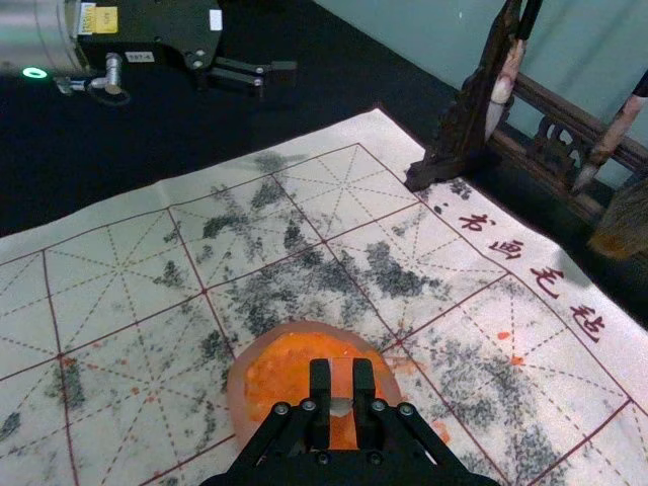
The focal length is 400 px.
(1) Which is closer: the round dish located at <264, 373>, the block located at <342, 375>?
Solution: The block.
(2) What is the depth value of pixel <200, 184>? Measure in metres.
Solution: It's roughly 0.363 metres from the lens.
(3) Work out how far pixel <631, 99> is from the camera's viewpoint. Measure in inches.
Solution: Approximately 8.1 inches.
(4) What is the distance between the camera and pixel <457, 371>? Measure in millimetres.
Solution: Depth: 246 millimetres.
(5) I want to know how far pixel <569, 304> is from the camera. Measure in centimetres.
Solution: Pixel <569, 304> sits about 27.0 centimetres away.
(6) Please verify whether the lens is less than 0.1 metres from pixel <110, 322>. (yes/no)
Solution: No.
